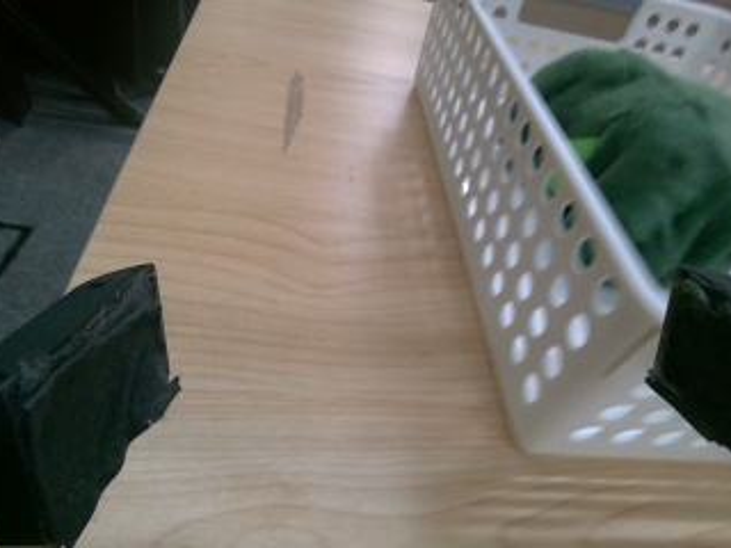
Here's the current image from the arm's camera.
Query: Please tell me the depth of the basket at pixel (512,215) as seen from the camera.
Result: 18.1 centimetres.
Query: Give me the range from the camera to the cloth at pixel (675,160).
Result: About 20.4 centimetres from the camera.
Query: How far from the camera would you say point (455,313) is?
Result: It's about 20.6 centimetres away.
Query: Distance from camera: which is greater, point (729,55) or point (359,348)?
Result: point (729,55)
Query: How far does the camera sit from point (382,65)?
Result: The camera is 35.0 centimetres from point (382,65).
